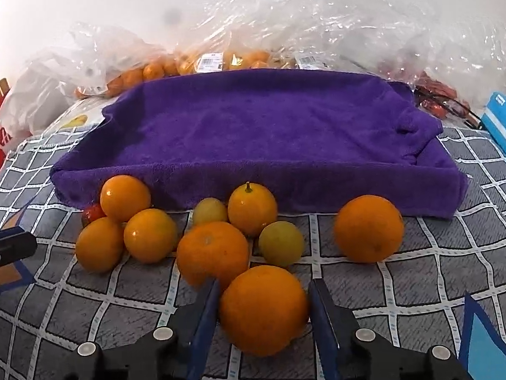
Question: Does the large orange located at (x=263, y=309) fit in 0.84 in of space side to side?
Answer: no

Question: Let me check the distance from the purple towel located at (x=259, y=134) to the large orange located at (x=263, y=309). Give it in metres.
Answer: 0.188

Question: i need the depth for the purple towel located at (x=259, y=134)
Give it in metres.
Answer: 0.240

